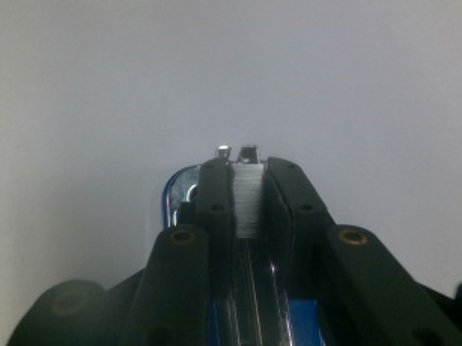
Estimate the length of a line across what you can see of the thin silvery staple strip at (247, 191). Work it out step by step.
Actual size ≈ 2.1 cm
Edges: (247, 164), (247, 238)
Size in the image = 238 − 164 = 74 px
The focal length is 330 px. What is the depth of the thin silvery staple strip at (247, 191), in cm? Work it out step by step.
Distance from the camera = focal length × actual size / size in the image = 330 × 2.1 / 74 = 9.4 cm
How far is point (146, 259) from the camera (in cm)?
13.7
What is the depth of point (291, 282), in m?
0.077
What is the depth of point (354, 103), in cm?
17.2
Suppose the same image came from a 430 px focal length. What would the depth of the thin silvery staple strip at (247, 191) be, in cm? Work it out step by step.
Distance from the camera = focal length × actual size / size in the image = 430 × 2.1 / 74 = 12.2 cm
